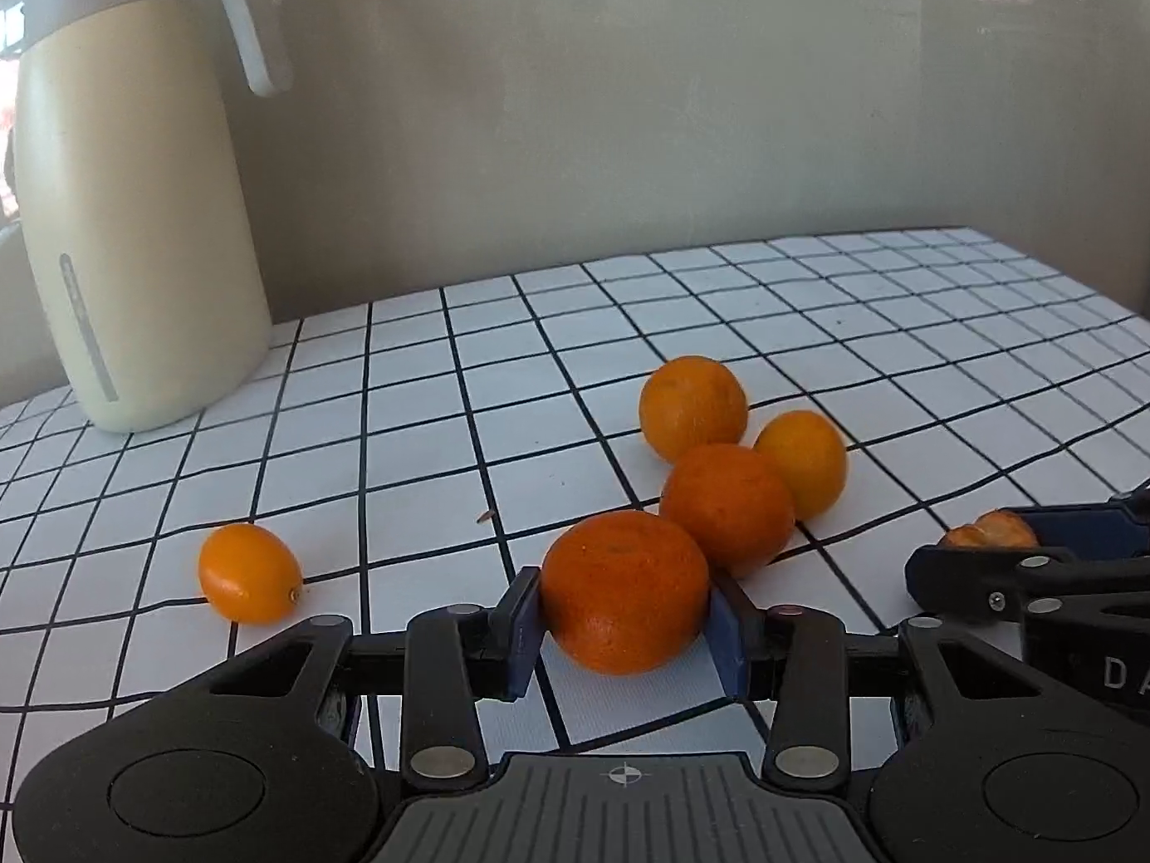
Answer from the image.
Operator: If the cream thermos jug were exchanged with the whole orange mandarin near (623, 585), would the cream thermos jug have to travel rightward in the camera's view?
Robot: Yes.
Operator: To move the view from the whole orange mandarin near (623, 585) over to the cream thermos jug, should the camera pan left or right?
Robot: Left.
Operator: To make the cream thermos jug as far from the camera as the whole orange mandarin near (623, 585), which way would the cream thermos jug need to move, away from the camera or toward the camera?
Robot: Toward the camera.
